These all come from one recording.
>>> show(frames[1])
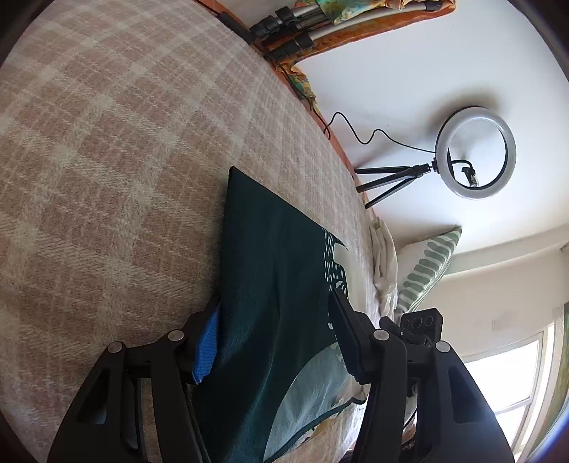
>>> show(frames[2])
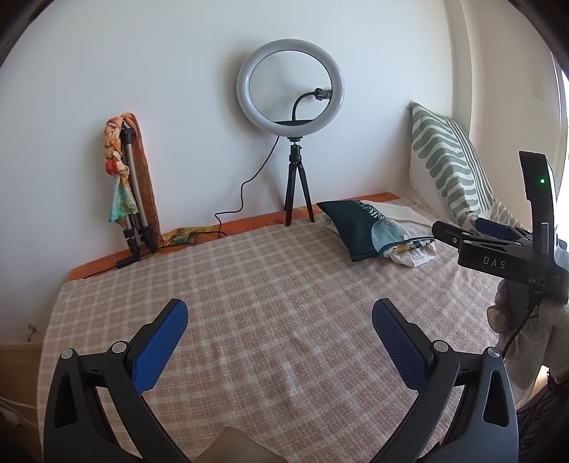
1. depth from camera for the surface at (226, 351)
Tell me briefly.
Maybe 26.6cm.
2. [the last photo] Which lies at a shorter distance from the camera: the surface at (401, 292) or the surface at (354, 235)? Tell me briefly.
Should be the surface at (401, 292).
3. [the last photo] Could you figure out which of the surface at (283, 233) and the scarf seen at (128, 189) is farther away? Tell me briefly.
It's the surface at (283, 233).
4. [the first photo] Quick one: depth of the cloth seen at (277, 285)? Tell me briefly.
Roughly 13.6cm from the viewpoint.
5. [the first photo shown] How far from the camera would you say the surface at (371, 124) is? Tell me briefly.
41.0cm.
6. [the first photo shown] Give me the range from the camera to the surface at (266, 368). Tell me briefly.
10.6cm.
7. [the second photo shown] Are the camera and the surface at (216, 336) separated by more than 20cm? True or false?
True.
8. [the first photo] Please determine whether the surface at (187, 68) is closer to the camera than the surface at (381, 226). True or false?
True.
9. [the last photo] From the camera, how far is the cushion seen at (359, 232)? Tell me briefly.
I'd estimate 42.5cm.
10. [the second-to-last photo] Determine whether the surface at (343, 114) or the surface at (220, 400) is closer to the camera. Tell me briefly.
The surface at (220, 400) is in front.
